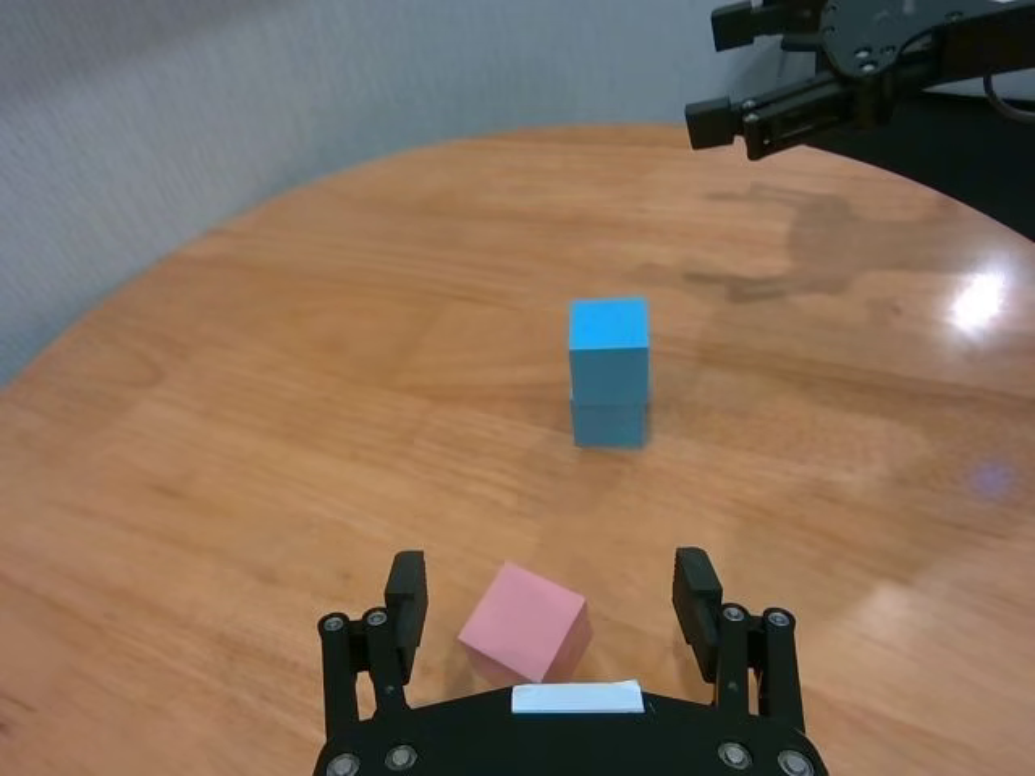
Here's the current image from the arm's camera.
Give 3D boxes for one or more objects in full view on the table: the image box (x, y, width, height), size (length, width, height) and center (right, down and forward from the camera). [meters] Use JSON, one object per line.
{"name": "pink cube", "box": [459, 563, 133, 121], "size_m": [0.032, 0.032, 0.031], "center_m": [0.004, 0.084, 0.206]}

